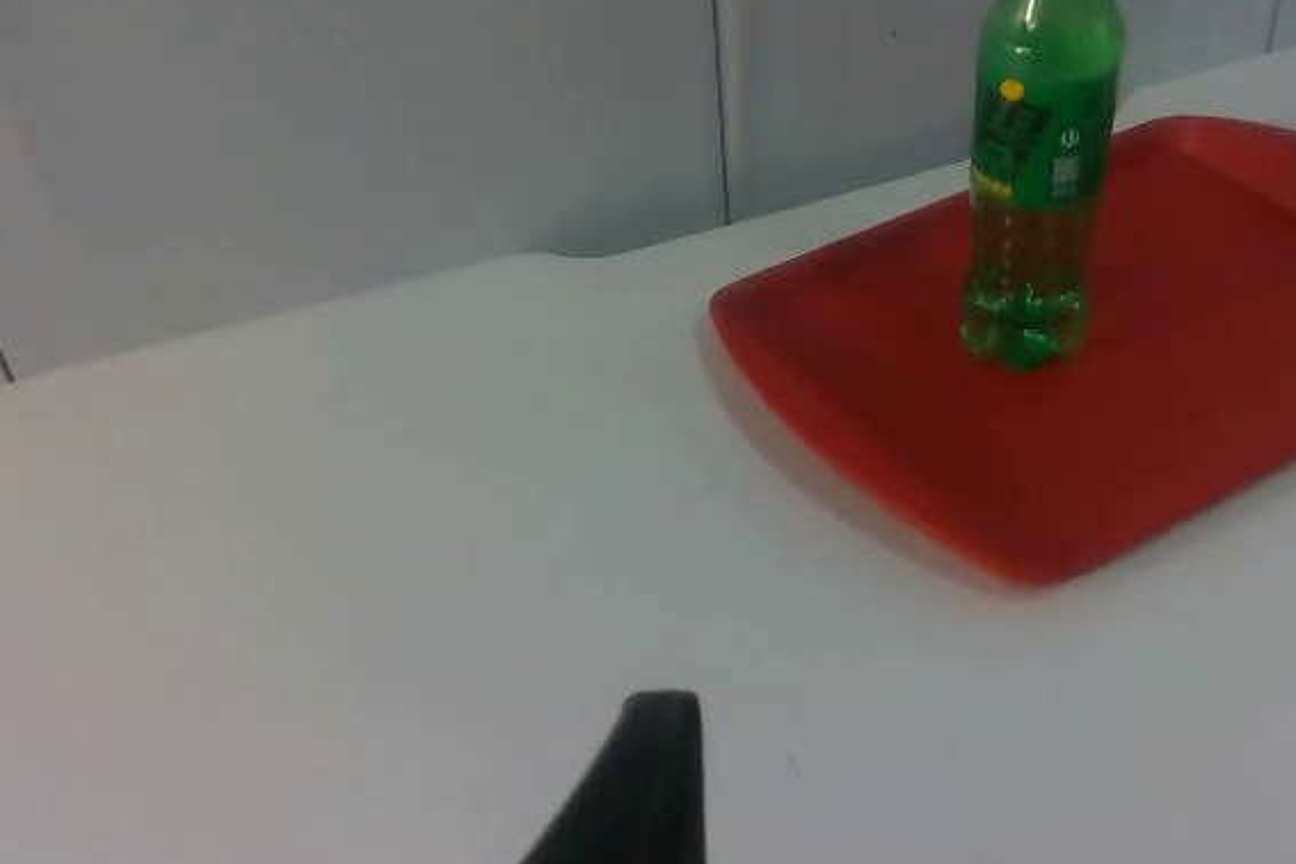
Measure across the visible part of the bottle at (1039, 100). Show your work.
Physical span ≈ 5.8 cm
Edge pixels: (977, 93), (1113, 110)
Span in the image = √((1113 - 977)² + (110 - 93)²) = 137 px
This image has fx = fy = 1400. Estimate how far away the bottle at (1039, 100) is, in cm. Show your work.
Distance = focal length · physical span / span in the image = 1400 · 5.8 / 137 = 59.3 cm
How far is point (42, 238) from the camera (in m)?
0.679
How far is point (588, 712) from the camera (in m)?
0.533
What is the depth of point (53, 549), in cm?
61.7
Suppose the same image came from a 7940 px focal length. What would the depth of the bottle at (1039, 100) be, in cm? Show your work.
Distance = focal length · physical span / span in the image = 7940 · 5.8 / 137 = 336.1 cm
